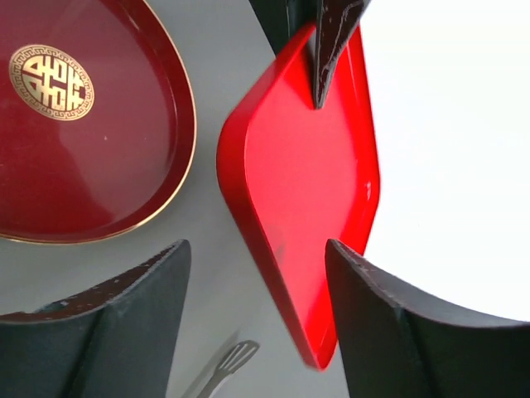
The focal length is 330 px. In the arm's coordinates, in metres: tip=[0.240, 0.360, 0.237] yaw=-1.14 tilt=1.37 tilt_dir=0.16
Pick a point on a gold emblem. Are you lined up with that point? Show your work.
Gold emblem: pixel (50, 80)
Going straight down, the gripper lands at: (49, 279)
Gap right in the picture ≈ -0.043 m
Gap up in the picture ≈ 0.175 m
Picture right, in the arm's axes = (cos(yaw), sin(yaw)) = (cos(-1.14), sin(-1.14)) = (0.418, -0.909)
Picture up, in the arm's axes = (-sin(yaw), cos(yaw)) = (0.909, 0.418)
Move = gap right · picture right + gap up · picture up = -0.043 · (0.418, -0.909) + 0.175 · (0.909, 0.418) = (0.141, 0.112) m
Target = tip + move = (0.240, 0.360) + (0.141, 0.112) = (0.381, 0.472) m
Distance to move = √(0.141² + 0.112²) = 0.180 m
Lined up (within 0.02 m)? 0.180 ≥ 0.02, so no
